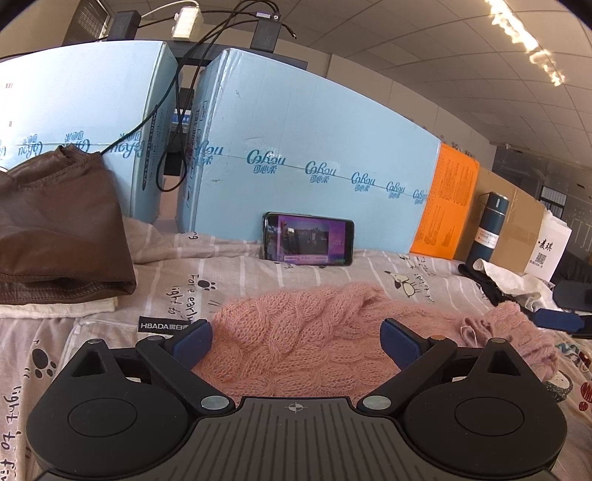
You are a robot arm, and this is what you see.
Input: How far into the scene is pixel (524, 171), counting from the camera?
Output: 461.4 cm
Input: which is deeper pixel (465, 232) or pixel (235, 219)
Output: pixel (465, 232)
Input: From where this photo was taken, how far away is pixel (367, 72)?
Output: 370.1 cm
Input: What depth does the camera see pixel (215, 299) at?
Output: 25.4 cm
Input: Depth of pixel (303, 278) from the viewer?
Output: 33.5 cm
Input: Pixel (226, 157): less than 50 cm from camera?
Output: yes
